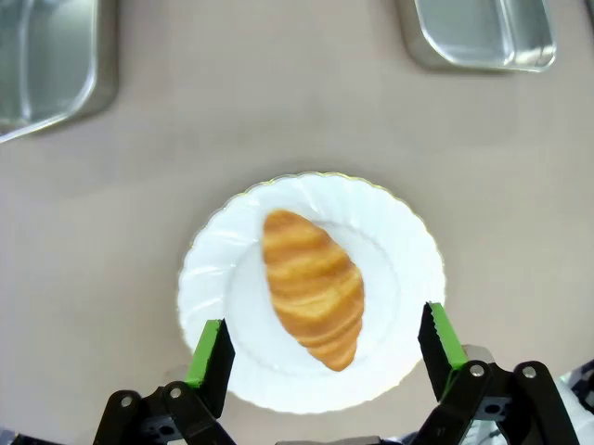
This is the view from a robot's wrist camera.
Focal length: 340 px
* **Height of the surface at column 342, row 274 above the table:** 1.5 in
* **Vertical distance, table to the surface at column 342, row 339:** 1.5 in
